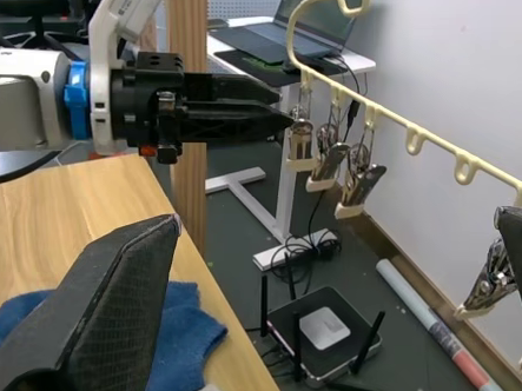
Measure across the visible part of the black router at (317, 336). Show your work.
Physical size: about 29.2 cm
Edges: (260, 326), (380, 347)
Size in the image = sqrt((380 - 260)^2 + (347 - 326)^2) = 122 px
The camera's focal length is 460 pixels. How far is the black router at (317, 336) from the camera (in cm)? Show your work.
Depth = focal length * physical size / size in the image = 460 * 29.2 / 122 = 110.1 cm
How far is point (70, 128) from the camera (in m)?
0.28
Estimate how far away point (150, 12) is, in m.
0.27
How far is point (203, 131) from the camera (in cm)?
28.7
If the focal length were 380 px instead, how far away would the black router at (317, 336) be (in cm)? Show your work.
Depth = focal length * physical size / size in the image = 380 * 29.2 / 122 = 91.0 cm
